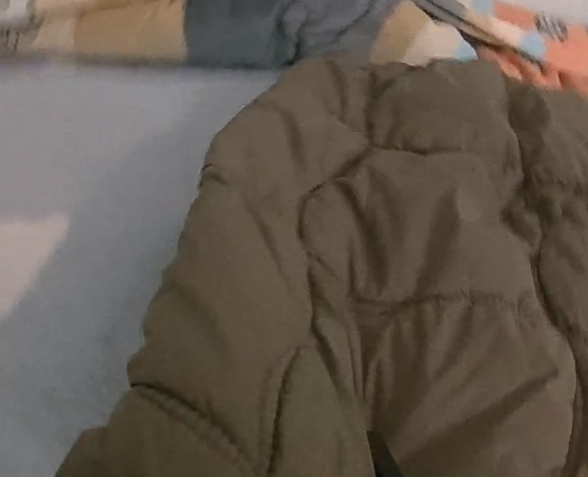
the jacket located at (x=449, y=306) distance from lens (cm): 13.7
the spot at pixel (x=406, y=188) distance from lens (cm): 18.0
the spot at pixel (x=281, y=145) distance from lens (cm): 19.2
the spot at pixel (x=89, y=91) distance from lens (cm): 40.1
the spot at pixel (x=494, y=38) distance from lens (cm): 44.7
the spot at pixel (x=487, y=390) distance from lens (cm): 12.0
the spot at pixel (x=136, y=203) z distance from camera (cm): 28.7
